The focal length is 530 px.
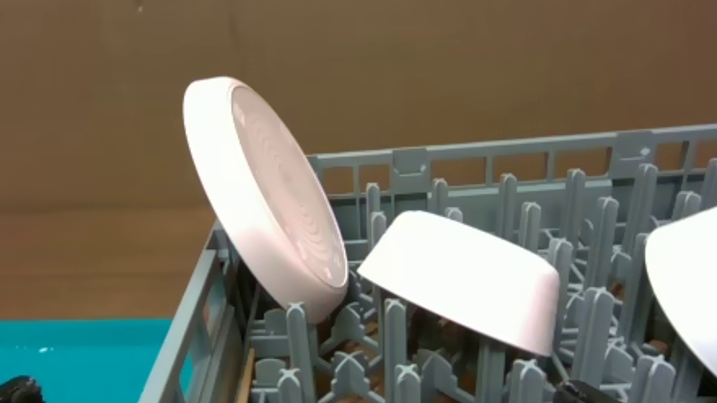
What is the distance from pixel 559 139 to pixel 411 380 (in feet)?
1.00

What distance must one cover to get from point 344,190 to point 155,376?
0.30 meters

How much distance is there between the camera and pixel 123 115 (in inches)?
23.89

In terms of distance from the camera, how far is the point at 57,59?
0.58 m

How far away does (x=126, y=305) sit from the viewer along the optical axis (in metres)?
0.45

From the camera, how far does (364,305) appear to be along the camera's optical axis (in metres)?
0.42

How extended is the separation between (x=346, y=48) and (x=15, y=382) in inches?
21.21

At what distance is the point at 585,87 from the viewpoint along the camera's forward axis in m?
0.60

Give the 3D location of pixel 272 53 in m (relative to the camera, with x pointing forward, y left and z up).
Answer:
(0.582, 0.096, 0.164)

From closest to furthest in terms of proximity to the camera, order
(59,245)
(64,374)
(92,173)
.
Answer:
(64,374) < (59,245) < (92,173)

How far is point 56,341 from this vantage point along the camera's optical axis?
40.1cm

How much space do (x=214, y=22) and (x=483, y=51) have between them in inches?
11.48

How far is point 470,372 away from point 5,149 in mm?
611

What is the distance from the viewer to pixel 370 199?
471 millimetres

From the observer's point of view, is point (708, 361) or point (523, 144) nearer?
point (708, 361)

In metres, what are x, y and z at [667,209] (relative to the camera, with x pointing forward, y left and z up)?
(0.484, -0.261, -0.007)

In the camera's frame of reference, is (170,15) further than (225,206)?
Yes

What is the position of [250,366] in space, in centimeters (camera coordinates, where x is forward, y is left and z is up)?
(34.7, 7.3, -11.1)

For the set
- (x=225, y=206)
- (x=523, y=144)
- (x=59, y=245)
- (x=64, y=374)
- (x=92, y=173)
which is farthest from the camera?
(x=92, y=173)

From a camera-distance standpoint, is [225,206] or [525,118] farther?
[525,118]

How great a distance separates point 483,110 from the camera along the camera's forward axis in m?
0.61

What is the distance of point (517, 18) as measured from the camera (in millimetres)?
573

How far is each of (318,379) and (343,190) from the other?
195 millimetres
